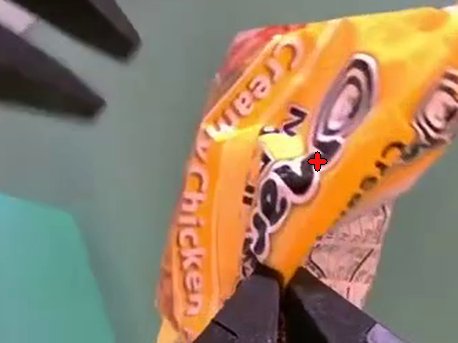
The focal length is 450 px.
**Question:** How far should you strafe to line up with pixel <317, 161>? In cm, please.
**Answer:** Right by 0.4cm

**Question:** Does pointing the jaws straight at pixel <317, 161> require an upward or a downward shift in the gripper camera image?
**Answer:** Up

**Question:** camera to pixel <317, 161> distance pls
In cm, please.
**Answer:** 9.1cm

